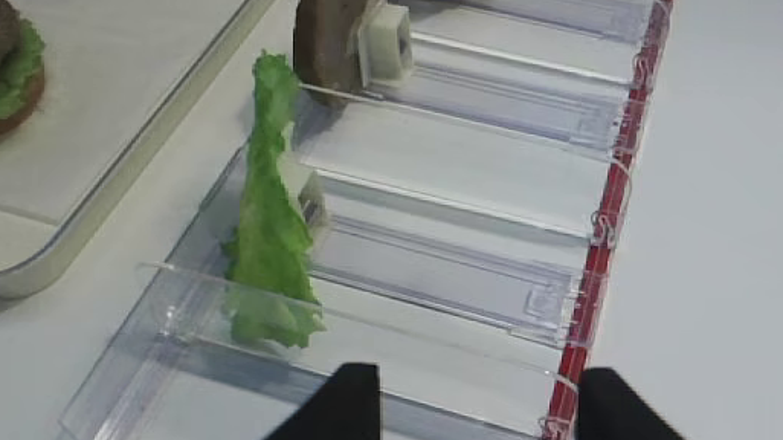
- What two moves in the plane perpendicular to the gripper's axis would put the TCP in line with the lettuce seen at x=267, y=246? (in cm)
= 8.0 to the left and 3.2 down
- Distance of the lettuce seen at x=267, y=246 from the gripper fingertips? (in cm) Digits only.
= 17.4
